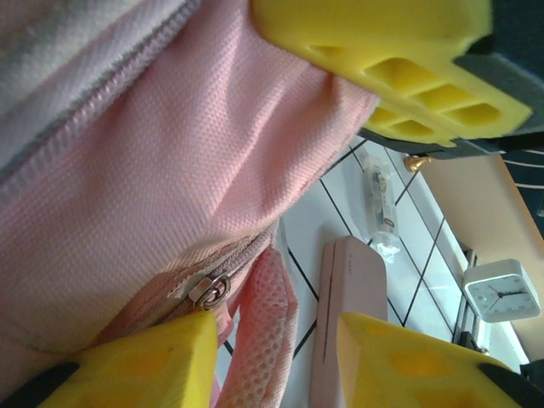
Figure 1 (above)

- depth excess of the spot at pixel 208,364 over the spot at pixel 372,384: 0.8 inches
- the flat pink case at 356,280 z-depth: 12.1 inches
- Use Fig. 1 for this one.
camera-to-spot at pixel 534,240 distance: 23.6 inches
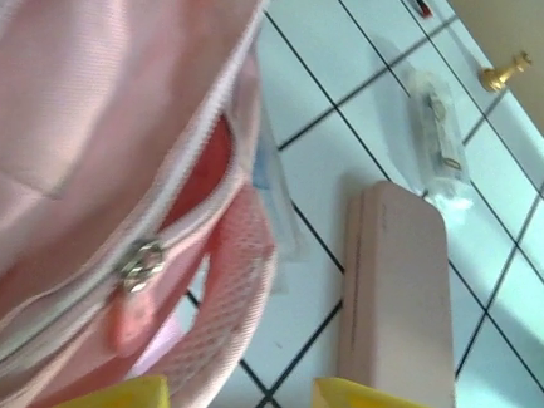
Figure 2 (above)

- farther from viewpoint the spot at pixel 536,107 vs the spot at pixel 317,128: The spot at pixel 536,107
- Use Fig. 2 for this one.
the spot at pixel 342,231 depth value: 13.4 inches
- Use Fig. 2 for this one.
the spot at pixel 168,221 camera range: 5.0 inches
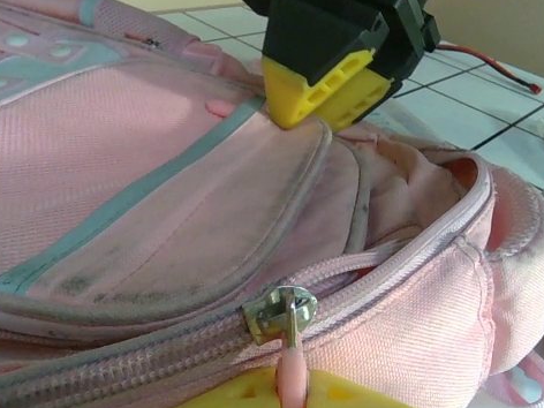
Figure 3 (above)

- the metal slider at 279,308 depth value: 3.8 inches
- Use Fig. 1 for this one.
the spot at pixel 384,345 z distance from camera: 2.8 inches
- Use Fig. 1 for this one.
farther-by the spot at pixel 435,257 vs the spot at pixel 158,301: 17.3 inches
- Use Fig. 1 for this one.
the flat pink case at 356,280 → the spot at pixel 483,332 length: 15.5 inches
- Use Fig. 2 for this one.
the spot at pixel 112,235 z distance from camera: 4.4 inches
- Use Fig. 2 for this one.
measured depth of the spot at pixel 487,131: 20.8 inches
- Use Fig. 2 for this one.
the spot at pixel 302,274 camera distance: 12.0 inches
